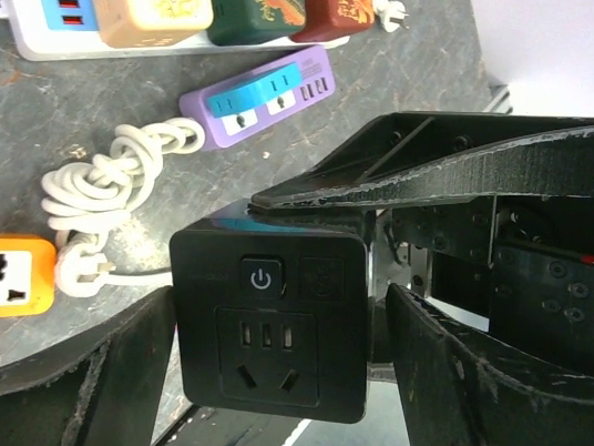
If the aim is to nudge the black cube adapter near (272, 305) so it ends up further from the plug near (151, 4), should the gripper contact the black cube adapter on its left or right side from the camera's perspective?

left

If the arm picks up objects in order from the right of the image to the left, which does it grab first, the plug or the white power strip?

the plug

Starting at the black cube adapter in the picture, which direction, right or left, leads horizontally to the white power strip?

left

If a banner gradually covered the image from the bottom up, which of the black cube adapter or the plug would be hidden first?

the black cube adapter

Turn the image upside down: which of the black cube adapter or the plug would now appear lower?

the plug

